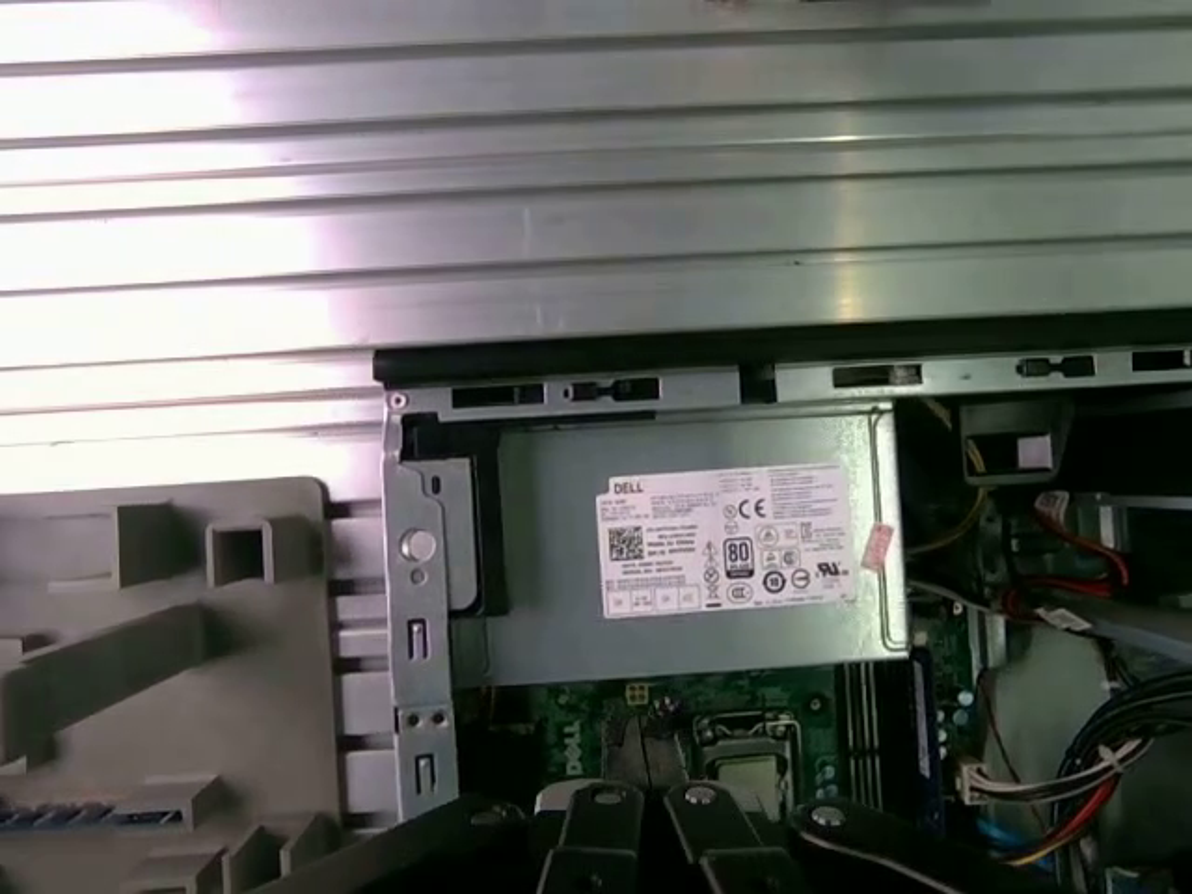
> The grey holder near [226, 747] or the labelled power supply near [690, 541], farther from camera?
The grey holder.
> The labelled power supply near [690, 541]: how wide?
91 mm.
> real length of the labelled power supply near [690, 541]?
139 mm.
